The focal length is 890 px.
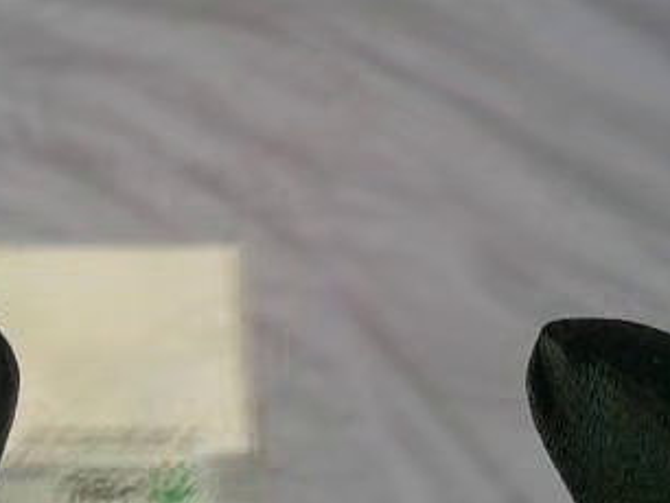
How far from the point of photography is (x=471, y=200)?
1.815 feet

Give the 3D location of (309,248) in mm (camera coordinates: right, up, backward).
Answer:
(-16, 1, -504)

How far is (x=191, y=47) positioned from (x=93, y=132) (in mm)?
130

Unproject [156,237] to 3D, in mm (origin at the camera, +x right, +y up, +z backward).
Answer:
(-103, 7, -498)

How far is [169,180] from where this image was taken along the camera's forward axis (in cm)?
53.9

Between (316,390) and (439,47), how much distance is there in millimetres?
352

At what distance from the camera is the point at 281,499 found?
377 mm

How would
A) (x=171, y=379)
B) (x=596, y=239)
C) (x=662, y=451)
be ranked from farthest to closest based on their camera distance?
(x=596, y=239), (x=171, y=379), (x=662, y=451)

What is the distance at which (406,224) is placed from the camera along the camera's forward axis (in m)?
0.530

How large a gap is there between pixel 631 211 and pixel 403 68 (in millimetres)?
194

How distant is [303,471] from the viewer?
39.0 cm

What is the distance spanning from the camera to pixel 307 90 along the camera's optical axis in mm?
627

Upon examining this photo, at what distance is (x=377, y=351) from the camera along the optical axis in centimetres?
45.0

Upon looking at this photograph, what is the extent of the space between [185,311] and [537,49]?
1.241ft

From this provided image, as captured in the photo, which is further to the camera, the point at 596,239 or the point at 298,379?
the point at 596,239

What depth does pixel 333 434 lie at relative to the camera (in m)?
0.407

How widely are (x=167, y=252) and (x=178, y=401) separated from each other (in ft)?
0.353

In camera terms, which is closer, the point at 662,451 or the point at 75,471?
the point at 662,451

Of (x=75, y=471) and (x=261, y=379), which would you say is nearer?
(x=75, y=471)

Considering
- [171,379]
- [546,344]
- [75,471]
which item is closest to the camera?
[546,344]

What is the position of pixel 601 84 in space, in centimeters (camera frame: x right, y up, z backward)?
(18.8, 11.9, -66.5)

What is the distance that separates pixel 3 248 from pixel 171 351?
4.91 inches

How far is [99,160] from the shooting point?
1.793ft
